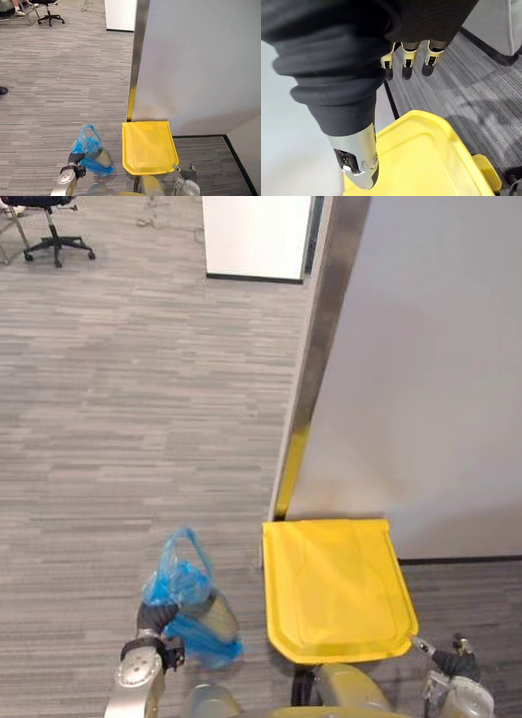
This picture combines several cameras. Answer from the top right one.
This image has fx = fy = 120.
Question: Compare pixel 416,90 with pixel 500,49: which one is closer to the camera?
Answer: pixel 500,49

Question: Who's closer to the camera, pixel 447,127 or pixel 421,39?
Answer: pixel 421,39

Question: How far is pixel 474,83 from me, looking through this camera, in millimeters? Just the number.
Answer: 585

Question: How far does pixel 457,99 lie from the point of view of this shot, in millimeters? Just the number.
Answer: 620

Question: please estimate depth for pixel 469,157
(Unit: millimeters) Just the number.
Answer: 185

